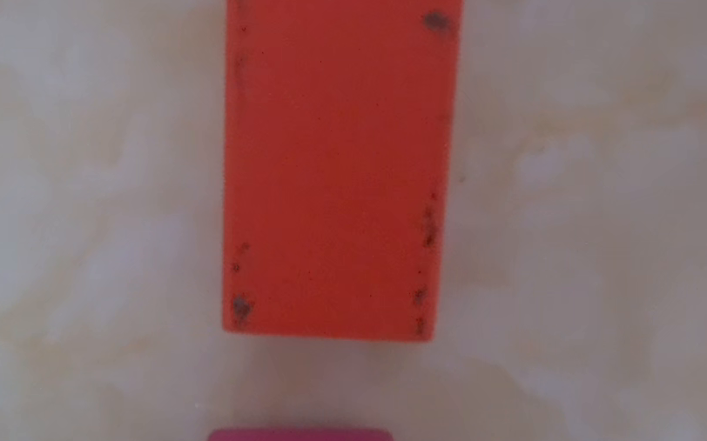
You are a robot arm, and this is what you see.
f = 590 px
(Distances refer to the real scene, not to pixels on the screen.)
**Question:** Straight-line distance, the point at x=381, y=419 to the point at x=301, y=357?
**Answer:** 1.7 centimeters.

**Question:** Straight-line distance, the point at x=210, y=297 to the point at x=21, y=72?
**Answer:** 4.3 centimeters.

**Question:** Straight-line distance, the point at x=409, y=96 to the point at x=55, y=54?
**Answer:** 5.4 centimeters.

